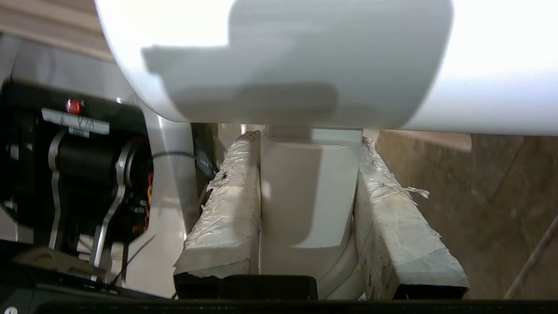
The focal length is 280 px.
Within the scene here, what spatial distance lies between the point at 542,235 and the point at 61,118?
77.9 centimetres

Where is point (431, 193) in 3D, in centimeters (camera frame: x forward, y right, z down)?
(51.0, 27.6, 6.8)

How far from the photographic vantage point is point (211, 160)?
25.09 inches

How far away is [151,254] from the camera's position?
0.645m

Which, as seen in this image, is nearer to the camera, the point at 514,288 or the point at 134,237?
the point at 514,288

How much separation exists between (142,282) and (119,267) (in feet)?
0.214

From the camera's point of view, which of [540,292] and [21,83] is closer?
[540,292]

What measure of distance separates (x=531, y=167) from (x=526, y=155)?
16mm

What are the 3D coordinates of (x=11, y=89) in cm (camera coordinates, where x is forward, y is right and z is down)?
(51.5, -50.1, -12.4)

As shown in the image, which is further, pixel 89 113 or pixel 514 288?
pixel 89 113

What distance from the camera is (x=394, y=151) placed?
2.222 ft

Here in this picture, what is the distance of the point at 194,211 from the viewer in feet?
2.101

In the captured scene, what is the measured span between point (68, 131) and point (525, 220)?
0.783m

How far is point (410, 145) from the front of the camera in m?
0.615

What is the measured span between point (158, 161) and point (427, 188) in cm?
53.8

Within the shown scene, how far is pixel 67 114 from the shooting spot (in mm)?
542

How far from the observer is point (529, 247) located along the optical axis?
0.315 metres

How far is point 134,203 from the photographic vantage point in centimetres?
65.3

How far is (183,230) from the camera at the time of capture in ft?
2.065

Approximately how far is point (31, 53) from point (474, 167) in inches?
29.97

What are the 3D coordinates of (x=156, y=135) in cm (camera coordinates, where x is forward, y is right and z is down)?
(55.6, -24.8, -4.1)
